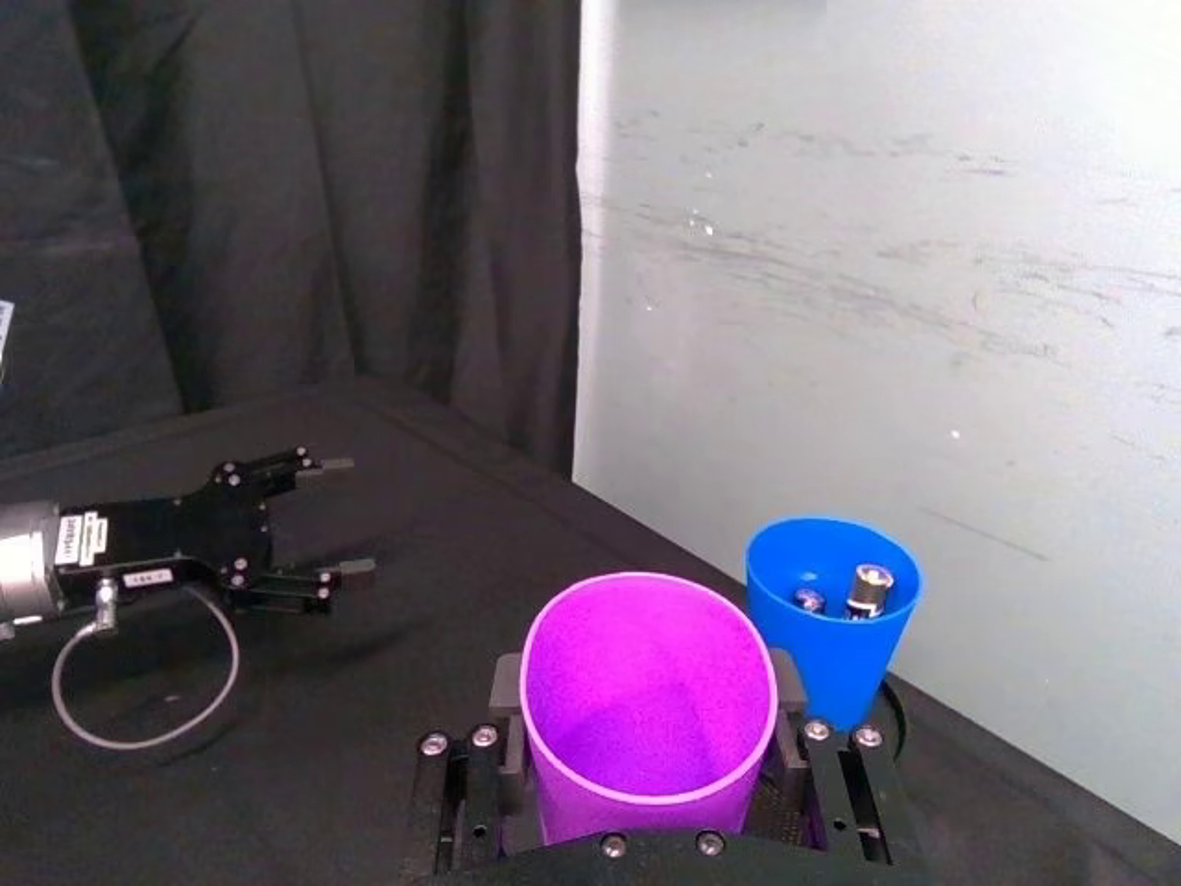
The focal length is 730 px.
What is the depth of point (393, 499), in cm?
64.3
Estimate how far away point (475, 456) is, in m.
0.72
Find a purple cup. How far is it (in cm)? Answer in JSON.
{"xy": [646, 709], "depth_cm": 17.3}
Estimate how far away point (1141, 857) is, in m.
0.36
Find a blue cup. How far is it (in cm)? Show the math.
Pixel: (835, 626)
Opposite edges: (745, 580), (895, 648)
Size in the image = √((895 − 745)² + (648 − 580)²) = 165 px
Real size ≈ 5.6 cm
Distance from the camera = focal length × real size / size in the image = 730 × 5.6 / 165 = 24.8 cm
